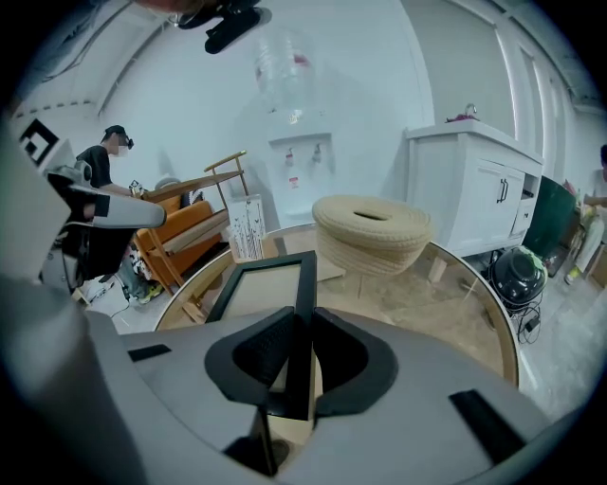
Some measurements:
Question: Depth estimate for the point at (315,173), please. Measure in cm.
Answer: 55.7 centimetres

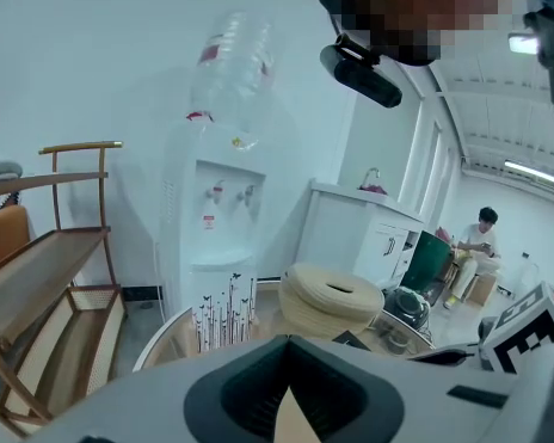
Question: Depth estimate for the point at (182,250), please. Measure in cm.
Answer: 46.7 centimetres

